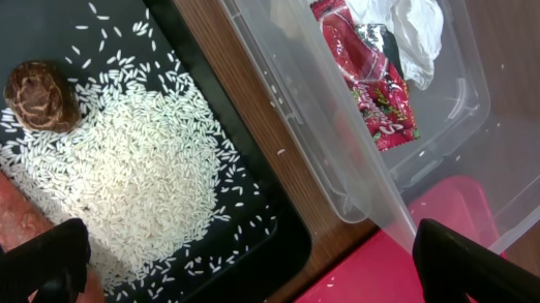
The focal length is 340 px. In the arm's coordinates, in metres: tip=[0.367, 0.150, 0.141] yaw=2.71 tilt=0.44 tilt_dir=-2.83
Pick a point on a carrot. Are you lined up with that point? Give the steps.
Carrot: pixel (16, 223)
Where the gripper would land: (182, 132)
Gap right in the picture: about -0.099 m
Gap up in the picture: about -0.046 m
Picture right, in the arm's axes = (cos(yaw), sin(yaw)) = (cos(2.71), sin(2.71)) = (-0.908, 0.418)
Picture up, in the arm's axes = (-sin(yaw), cos(yaw)) = (-0.418, -0.908)
Move = gap right * picture right + gap up * picture up = -0.099 * (-0.908, 0.418) + (-0.046) * (-0.418, -0.908) = (0.109, 0.000) m
Goal = tip + move = (0.367, 0.150) + (0.109, 0.000) = (0.476, 0.150) m
Distance to move = sqrt(0.109^2 + 0.000^2) = 0.109 m
Lined up (within 0.02 m)? 0.109 >= 0.02, so no
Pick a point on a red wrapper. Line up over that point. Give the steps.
Red wrapper: pixel (376, 84)
Where the gripper would land: (182, 132)
Gap right in the picture: about 0.131 m
Gap up in the picture: about 0.035 m
Picture right, in the arm's axes = (cos(yaw), sin(yaw)) = (cos(2.71), sin(2.71)) = (-0.908, 0.418)
Picture up, in the arm's axes = (-sin(yaw), cos(yaw)) = (-0.418, -0.908)
Move = gap right * picture right + gap up * picture up = 0.131 * (-0.908, 0.418) + 0.035 * (-0.418, -0.908) = (-0.134, 0.023) m
Goal = tip + move = (0.367, 0.150) + (-0.134, 0.023) = (0.233, 0.173) m
Distance to move = sqrt((-0.134)^2 + 0.023^2) = 0.136 m
Lined up before moving (within 0.02 m)? 0.136 >= 0.02, so no
